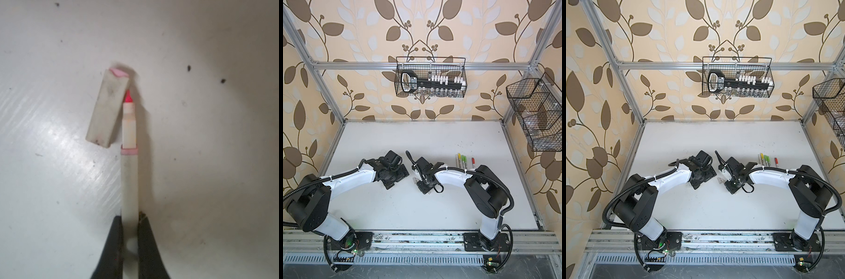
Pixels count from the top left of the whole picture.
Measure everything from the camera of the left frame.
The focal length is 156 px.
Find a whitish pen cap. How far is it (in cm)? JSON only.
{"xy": [108, 106], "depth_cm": 8.3}
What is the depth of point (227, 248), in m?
0.097
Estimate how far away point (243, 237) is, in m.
0.095
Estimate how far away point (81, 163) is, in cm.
9.4
